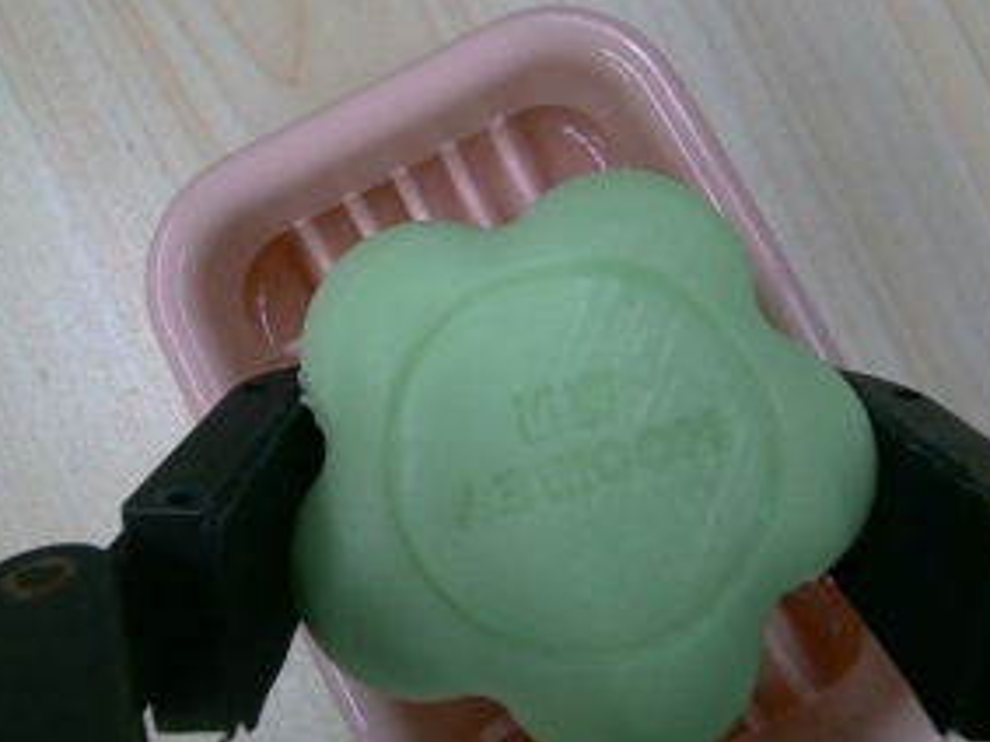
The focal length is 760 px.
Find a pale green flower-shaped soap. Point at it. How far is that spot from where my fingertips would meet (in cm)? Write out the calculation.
Where the fingertips would meet: pixel (552, 400), depth ~ 11.2 cm
Pale green flower-shaped soap: pixel (599, 477), depth ~ 7.1 cm
Ahead = object depth - fingertip depth = 7.1 - 11.2 = -4.1 cm
Right of the fingertips ~ 0.1 cm
Down from the fingertips ~ 0.5 cm
Straight-line distance = sqrt(ahead**2 + right**2 + down**2) = sqrt((-4.1)**2 + 0.1**2 + 0.5**2) = 4.1 cm
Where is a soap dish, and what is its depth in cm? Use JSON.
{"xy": [547, 103], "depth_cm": 11.5}
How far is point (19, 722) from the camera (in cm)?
4.9
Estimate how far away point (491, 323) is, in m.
0.072
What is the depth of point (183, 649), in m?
0.067
